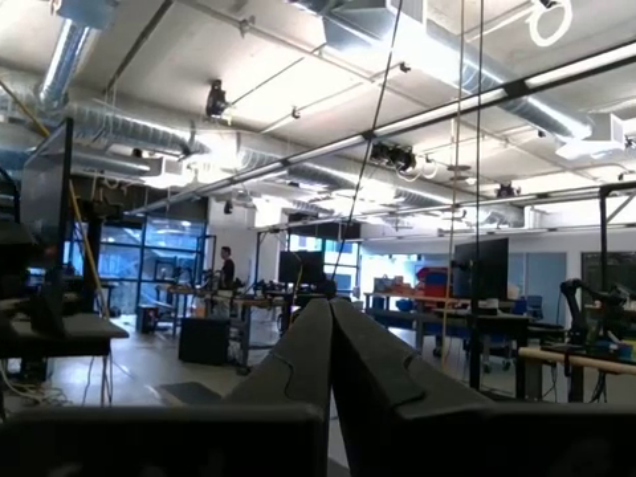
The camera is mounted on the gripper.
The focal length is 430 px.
Q: Estimate the true distance between the spot at 586,235 and the spot at 407,35. Give it in centimetres. No need to be exact.
A: It comes to 343cm.
Q: From the camera, how far is the spot at 114,251? Give it in centimetres. No need to be exact.
A: Maybe 471cm.
Q: Range to the spot at 11,66? Give it in centimetres. No need to be exact.
A: Approximately 338cm.
Q: Looking at this photo, what's the depth of the spot at 586,235? Give it in centimetres. No need to be exact.
A: Looks like 465cm.
Q: Report the depth value at the spot at 407,35. Give it in centimetres. No need to be exact.
A: 237cm, roughly.
Q: For my depth test, please say which of the spot at 584,151 and the spot at 127,171 is the farther object.
A: The more distant is the spot at 127,171.
Q: Where along the depth axis is the spot at 113,168, counting from the camera? Give it in centimetres. No need to be exact.
A: I'd say 450cm.
